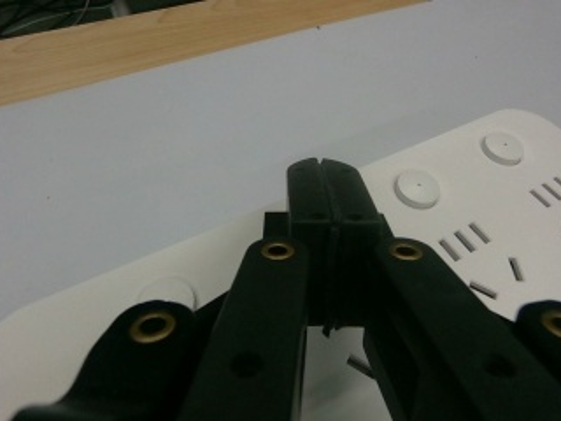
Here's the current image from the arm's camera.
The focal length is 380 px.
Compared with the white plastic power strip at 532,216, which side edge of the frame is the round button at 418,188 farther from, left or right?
Right.
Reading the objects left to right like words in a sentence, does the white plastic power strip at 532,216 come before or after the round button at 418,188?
After.
